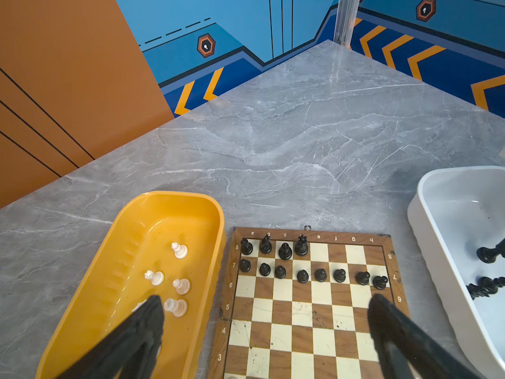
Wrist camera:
which direction does the yellow tray at (163, 217) need to be dragged to reach the board at (291, 329), right or left?

Right

Based on this camera view, which vertical direction (up or down) moves the gripper toward the board at (291, 329)?

Down

If the gripper moves 10 cm straight forward, do its fingertips undershoot the position level with the yellow tray at (163, 217)?

Yes

Toward the board at (291, 329) in the image: is the yellow tray at (163, 217) moved up or down?

Down

Would the gripper's fingertips pass the board at (291, 329) on a forward move of 6 cm?

No

